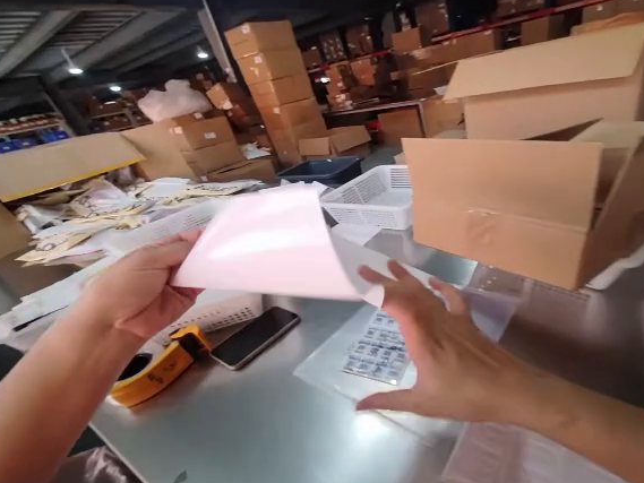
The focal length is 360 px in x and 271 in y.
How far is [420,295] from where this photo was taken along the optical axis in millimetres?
280

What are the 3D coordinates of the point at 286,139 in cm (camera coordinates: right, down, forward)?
(-45.3, -175.2, 451.4)

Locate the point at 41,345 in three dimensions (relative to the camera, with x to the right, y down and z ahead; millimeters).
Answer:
(-169, 82, 228)

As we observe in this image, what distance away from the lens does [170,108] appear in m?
4.57

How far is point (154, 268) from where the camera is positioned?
0.25m

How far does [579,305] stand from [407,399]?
52.0cm

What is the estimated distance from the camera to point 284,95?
13.715 feet

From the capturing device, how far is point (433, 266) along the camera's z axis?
3.268ft

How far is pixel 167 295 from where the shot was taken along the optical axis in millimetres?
273

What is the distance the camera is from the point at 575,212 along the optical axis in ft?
1.23

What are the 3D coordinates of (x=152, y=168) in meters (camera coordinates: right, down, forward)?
(-0.989, -0.567, 2.091)

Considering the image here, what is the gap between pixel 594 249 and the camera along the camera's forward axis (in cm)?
40.4

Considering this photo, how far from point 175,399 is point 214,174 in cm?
427.8

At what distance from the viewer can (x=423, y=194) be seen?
0.54m

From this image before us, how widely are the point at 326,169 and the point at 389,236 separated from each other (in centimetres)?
149.3
